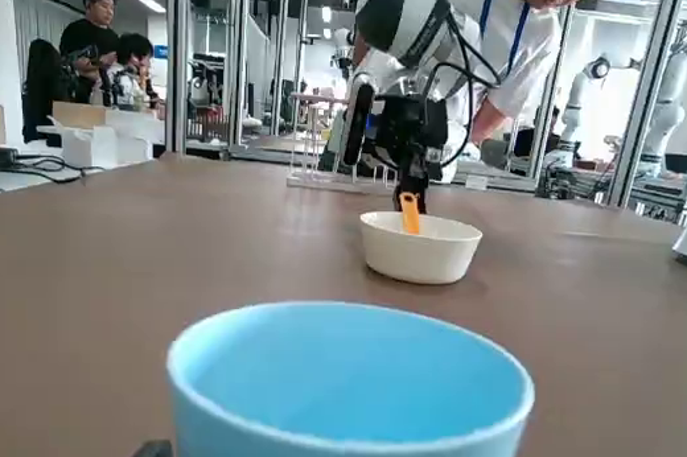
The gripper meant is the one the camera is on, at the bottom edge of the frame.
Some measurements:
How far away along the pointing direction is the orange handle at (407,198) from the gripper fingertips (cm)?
42.5 centimeters
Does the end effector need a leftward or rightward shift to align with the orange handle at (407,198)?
Right
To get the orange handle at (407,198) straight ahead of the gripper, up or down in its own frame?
Up
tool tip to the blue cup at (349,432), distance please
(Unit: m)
0.020 meters
